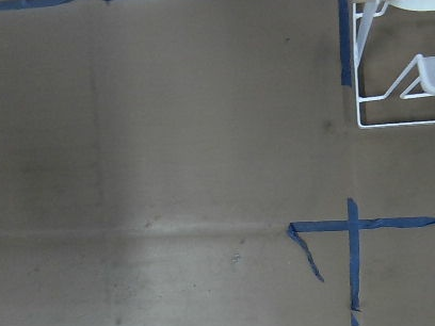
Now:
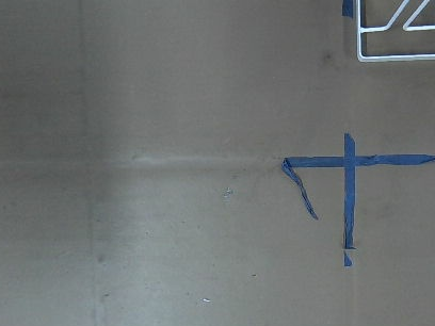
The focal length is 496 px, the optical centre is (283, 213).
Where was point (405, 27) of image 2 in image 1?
[403, 95]
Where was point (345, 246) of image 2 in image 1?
[352, 307]
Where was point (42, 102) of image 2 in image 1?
[61, 176]
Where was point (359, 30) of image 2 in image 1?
[358, 99]
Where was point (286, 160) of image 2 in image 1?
[291, 225]
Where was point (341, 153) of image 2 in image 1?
[345, 217]
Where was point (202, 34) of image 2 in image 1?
[207, 107]
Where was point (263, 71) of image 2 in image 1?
[267, 141]
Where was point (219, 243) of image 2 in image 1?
[229, 305]
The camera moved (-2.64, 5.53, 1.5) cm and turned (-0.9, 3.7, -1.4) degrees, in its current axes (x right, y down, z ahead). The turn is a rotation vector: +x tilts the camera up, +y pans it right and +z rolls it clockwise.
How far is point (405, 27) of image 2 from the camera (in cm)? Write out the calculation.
Match in image 1: (403, 95)
Lens distortion: small
Corrected for the turn = (403, 95) rotated by (0.9, -3.7, 1.4) degrees = (373, 91)
Disparity in y = 91 - 27 = 64 px
Pixels from centre = 91 - 213 = -122 px
Depth = (focal length * move down - pixels from centre * move ahead) / disparity = (496 * 5.53 - (-122) * 1.5) / 64 = (2742.88 - (-183)) / 64 = 2925.88 / 64 = 45.7 cm
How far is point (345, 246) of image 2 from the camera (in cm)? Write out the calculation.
Match in image 1: (352, 307)
Lens distortion: small
Corrected for the turn = (352, 307) rotated by (0.9, -3.7, 1.4) degrees = (317, 300)
Disparity in y = 300 - 246 = 54 px
Pixels from centre = 300 - 213 = 87 px
Depth = (focal length * move down - pixels from centre * move ahead) / disparity = (496 * 5.53 - 87 * 1.5) / 54 = (2742.88 - 130.5) / 54 = 2612.38 / 54 = 48.4 cm
